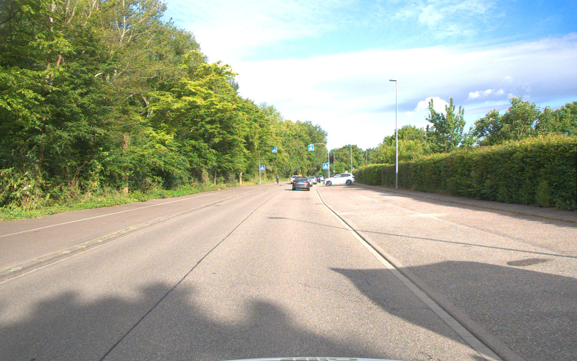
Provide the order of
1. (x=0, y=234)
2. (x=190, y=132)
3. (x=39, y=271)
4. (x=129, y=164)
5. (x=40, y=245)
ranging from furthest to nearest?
(x=190, y=132) > (x=129, y=164) > (x=0, y=234) > (x=40, y=245) > (x=39, y=271)

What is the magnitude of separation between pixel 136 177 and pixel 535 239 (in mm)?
25324

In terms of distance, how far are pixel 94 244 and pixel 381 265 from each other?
755 cm

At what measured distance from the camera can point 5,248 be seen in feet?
36.5

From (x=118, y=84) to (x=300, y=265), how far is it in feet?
63.7

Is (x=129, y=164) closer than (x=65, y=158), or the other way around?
(x=65, y=158)

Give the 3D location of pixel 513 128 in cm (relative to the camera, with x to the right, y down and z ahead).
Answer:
(1032, -221, 2278)

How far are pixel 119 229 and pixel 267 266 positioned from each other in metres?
8.49

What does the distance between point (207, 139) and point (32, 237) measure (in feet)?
134

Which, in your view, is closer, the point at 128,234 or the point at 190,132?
the point at 128,234

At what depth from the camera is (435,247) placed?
9974 millimetres

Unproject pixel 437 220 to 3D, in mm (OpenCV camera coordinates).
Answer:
(4430, 1255, 14943)

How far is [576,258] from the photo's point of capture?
7.95 meters

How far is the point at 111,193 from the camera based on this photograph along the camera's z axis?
28.0 metres

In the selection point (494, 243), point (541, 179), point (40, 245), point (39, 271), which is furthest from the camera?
point (541, 179)

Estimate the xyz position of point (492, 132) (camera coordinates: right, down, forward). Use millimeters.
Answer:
(10155, -2172, 24734)

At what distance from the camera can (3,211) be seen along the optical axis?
1634 centimetres

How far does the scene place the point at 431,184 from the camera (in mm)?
31161

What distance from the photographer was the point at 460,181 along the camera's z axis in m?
25.3

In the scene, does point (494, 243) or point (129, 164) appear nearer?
point (494, 243)

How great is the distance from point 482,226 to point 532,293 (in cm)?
682

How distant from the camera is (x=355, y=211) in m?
20.2

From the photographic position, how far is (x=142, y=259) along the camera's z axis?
9772 millimetres
